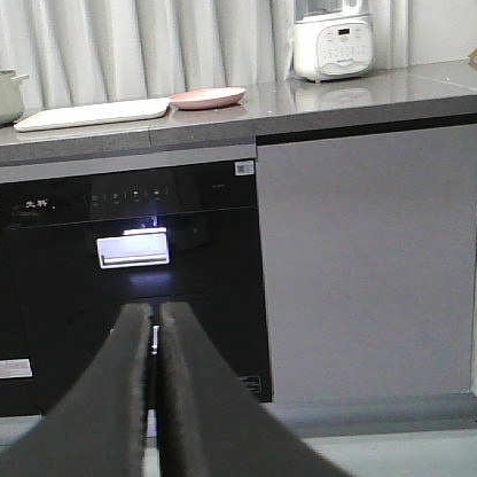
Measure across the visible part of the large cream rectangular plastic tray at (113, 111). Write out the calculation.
Actual size ≈ 38.3 cm
Opposite edges: (16, 122), (166, 106)
Size in the image = sqrt((166 - 16)^2 + (122 - 106)^2) = 151 px
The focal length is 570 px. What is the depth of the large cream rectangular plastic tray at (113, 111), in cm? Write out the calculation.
Distance = focal length * actual size / size in the image = 570 * 38.3 / 151 = 144.6 cm
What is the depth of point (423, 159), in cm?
121.0
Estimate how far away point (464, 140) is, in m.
1.190
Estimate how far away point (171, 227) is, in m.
1.304
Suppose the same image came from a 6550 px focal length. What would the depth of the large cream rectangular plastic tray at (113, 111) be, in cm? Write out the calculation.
Distance = focal length * actual size / size in the image = 6550 * 38.3 / 151 = 1661.4 cm
